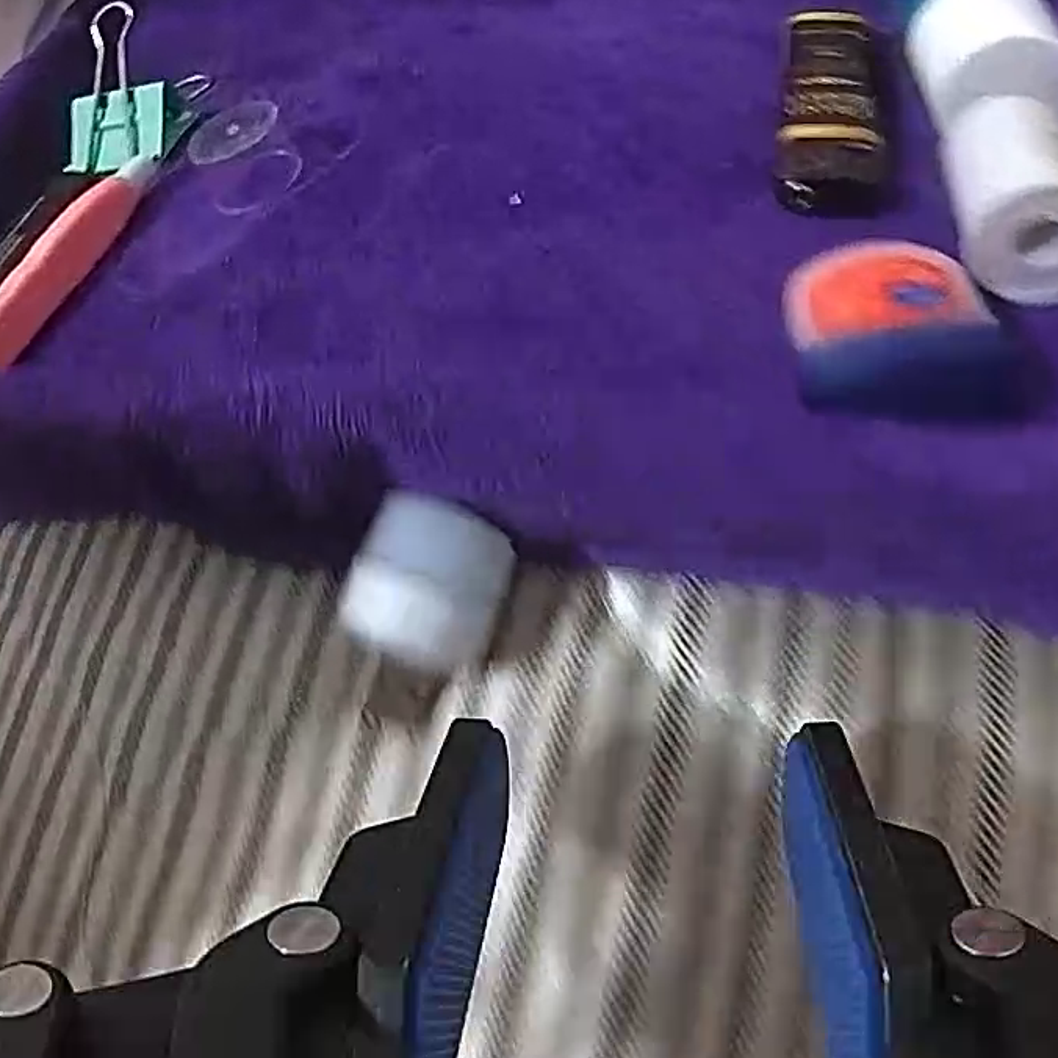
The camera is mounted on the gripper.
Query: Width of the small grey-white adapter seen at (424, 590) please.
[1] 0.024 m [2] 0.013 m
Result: [1]
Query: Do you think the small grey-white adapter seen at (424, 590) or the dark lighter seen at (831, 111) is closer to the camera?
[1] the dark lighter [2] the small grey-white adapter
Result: [2]
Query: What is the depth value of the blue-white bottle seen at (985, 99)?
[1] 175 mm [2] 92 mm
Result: [1]
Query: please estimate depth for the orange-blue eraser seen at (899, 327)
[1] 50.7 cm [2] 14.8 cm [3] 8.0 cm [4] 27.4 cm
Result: [2]
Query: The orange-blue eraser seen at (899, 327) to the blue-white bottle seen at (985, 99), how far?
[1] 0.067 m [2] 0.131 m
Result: [1]
